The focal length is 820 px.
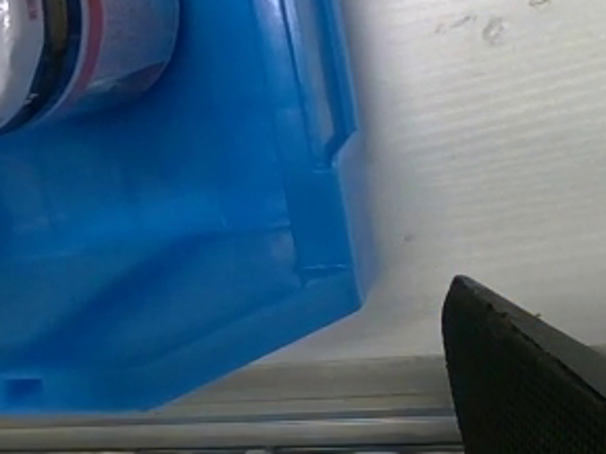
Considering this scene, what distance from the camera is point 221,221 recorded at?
0.903 feet

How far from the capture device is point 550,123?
24.4 centimetres

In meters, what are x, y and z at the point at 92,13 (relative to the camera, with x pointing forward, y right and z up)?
(0.203, -0.054, 0.055)

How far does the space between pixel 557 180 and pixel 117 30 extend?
13.5cm

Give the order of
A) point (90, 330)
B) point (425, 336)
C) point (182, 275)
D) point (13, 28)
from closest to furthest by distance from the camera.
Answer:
1. point (13, 28)
2. point (90, 330)
3. point (182, 275)
4. point (425, 336)

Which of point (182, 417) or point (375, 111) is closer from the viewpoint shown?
point (375, 111)

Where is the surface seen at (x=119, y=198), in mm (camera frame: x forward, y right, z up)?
(284, -65, 10)

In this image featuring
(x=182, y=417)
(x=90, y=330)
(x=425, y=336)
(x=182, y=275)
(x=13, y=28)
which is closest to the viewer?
(x=13, y=28)

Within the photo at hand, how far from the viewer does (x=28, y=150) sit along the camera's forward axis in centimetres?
28.9

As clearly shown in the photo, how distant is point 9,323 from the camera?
0.721 feet

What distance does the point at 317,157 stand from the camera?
0.207 meters

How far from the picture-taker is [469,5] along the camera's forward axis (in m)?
0.241

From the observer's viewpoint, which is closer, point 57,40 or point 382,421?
point 57,40

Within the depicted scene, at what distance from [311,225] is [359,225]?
0.069ft

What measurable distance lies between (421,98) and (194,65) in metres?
0.074

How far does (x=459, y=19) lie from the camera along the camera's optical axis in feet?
0.797

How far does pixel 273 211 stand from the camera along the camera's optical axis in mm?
269

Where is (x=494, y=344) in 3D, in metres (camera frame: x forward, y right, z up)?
(0.126, 0.029, -0.018)

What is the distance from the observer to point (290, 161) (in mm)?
209

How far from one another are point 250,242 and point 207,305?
5.3 cm

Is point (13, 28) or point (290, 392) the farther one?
point (290, 392)

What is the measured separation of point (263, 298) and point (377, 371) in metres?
0.090

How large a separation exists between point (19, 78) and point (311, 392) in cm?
15.6
